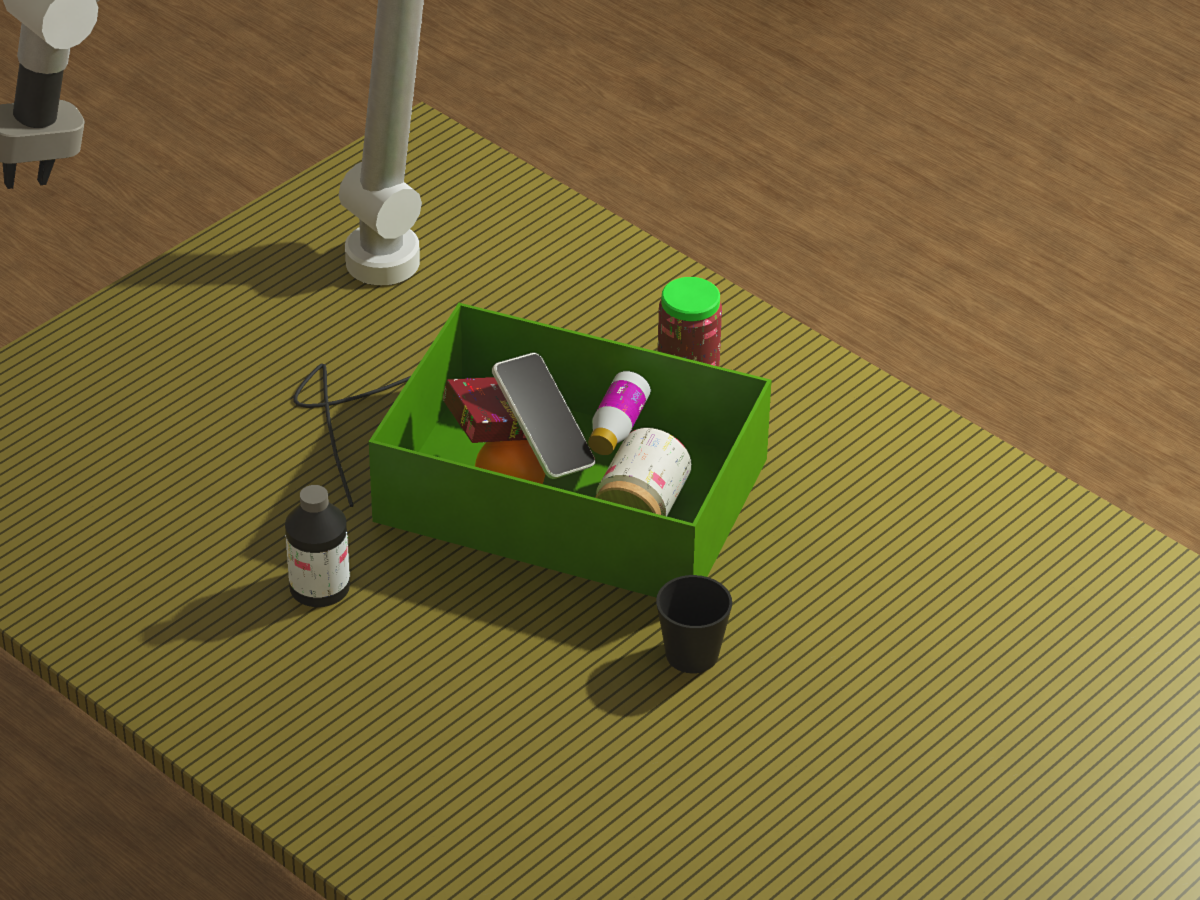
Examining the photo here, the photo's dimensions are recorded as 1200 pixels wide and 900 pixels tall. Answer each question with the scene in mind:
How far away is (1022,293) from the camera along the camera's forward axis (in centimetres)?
541.8

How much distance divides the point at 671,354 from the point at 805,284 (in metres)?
1.60

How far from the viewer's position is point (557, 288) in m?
4.02

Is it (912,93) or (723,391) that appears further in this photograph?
(912,93)

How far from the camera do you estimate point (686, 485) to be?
147.65 inches

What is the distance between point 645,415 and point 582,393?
78 millimetres

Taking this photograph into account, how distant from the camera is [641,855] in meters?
3.34

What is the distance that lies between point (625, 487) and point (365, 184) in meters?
0.57

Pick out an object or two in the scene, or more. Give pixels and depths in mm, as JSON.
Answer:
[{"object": "bottle", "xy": [317, 550], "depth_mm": 3544}]

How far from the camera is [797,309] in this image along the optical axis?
538.1cm

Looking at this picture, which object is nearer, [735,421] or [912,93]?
[735,421]

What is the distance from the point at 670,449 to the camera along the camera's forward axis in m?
3.68

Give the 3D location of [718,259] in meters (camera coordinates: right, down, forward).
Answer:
(0.197, -0.316, 5.477)

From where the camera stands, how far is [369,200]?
12.954ft

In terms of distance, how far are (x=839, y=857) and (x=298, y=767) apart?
56.7 cm

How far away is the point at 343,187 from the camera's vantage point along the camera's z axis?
3.98 m

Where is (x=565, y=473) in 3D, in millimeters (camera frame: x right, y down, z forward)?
(-38, 26, 3656)

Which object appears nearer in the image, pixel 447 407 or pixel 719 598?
pixel 719 598
